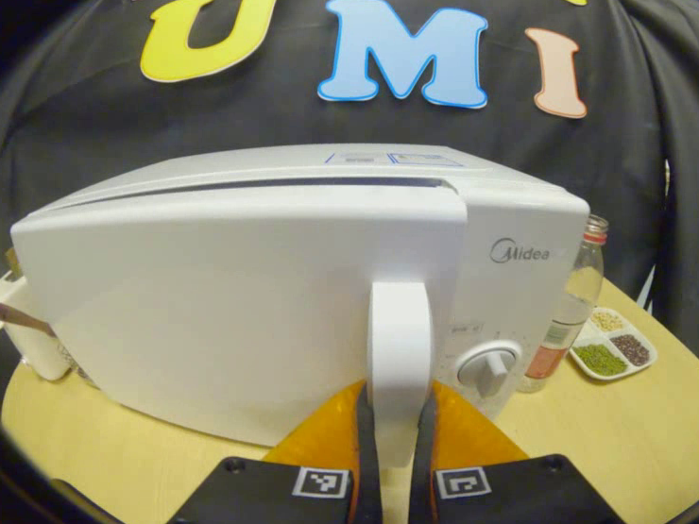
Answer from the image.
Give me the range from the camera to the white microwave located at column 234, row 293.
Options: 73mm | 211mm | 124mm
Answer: 124mm
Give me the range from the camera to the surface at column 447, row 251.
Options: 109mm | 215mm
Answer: 109mm
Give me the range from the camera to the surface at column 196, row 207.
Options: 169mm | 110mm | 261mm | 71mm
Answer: 110mm
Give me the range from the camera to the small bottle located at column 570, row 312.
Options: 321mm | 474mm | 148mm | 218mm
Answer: 218mm
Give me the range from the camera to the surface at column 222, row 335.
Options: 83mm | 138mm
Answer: 138mm
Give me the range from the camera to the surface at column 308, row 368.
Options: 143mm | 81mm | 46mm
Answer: 143mm
